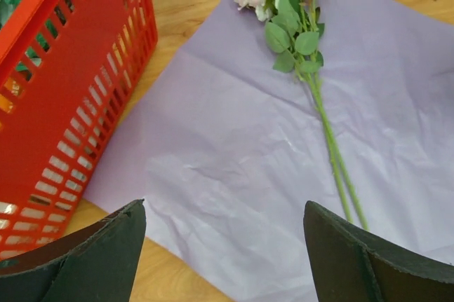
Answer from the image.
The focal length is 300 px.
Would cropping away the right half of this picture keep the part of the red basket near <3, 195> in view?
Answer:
Yes
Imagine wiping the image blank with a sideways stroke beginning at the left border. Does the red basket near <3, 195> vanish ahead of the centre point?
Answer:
Yes
